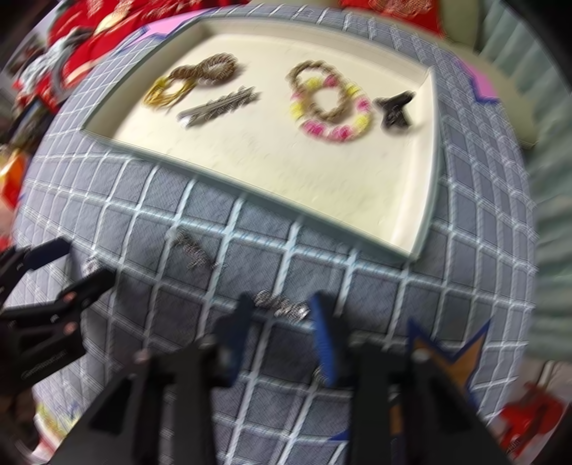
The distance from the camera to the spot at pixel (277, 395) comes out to 10.8 cm.
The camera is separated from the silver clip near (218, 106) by 13.8 cm.
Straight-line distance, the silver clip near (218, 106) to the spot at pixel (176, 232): 9.9 cm.
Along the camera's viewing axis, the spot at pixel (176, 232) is 12.7 cm out.
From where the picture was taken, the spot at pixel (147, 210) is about 13.0 cm away.
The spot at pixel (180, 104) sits 14.3 cm from the camera.
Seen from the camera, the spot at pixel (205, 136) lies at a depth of 13.5 cm.
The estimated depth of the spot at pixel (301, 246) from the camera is 12.3 cm.
